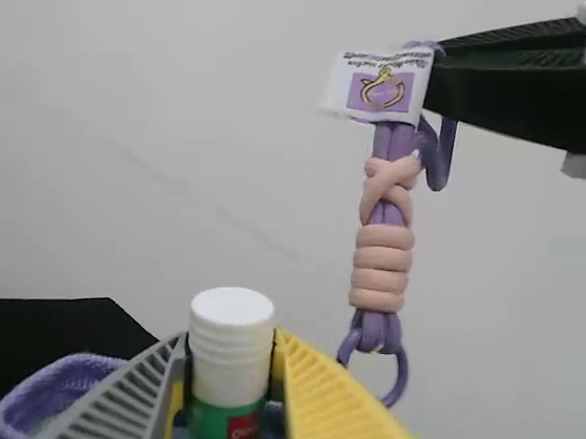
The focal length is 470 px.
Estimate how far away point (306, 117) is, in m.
0.570
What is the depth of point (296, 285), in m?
0.584
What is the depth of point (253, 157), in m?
0.587
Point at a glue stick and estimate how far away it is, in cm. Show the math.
Location: (230, 317)
Opposite edges: (193, 370), (269, 370)
Size in the image = 269 - 193 = 76 px
Actual size ~ 1.8 cm
Depth = focal length * actual size / size in the image = 470 * 1.8 / 76 = 11.1 cm
